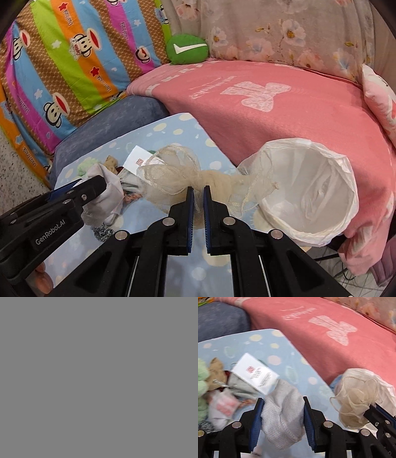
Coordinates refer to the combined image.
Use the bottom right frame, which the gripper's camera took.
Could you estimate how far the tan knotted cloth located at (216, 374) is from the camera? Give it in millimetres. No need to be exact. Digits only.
265
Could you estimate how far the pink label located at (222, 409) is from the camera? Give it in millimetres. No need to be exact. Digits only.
233
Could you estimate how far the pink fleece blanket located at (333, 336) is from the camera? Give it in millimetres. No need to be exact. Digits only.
511
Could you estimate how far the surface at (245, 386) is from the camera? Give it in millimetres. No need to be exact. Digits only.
295
